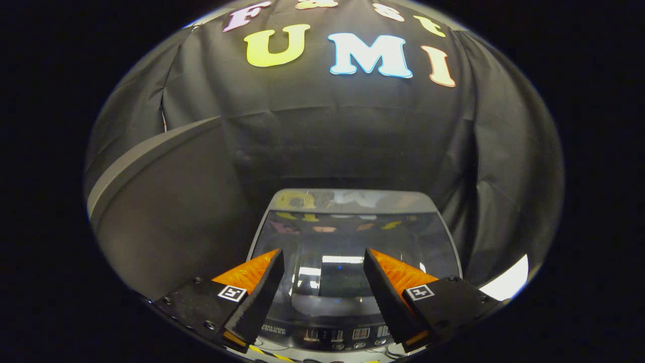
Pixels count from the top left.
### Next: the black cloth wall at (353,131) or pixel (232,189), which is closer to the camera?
pixel (232,189)

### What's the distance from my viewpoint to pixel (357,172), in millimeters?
770mm

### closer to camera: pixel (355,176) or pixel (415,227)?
pixel (415,227)

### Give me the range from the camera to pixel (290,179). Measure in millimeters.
793mm

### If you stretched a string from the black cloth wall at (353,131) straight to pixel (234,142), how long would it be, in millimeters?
560mm

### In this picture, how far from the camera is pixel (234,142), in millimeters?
658mm

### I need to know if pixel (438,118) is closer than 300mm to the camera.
no

